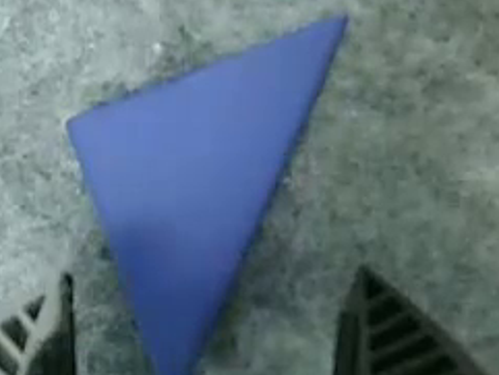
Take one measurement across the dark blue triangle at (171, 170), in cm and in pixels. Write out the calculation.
True span ≈ 2.9 cm
Endpoints: (69, 124), (265, 213)
Span in pixels = √((265 - 69)² + (213 - 124)²) = 215 px
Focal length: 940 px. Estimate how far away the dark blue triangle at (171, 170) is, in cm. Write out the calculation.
Depth = focal length × true span / span in pixels = 940 × 2.9 / 215 = 12.7 cm
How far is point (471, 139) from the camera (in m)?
0.134
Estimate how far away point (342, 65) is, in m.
0.135
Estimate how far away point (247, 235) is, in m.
0.126
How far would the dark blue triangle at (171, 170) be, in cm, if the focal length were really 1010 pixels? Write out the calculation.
Depth = focal length × true span / span in pixels = 1010 × 2.9 / 215 = 13.6 cm
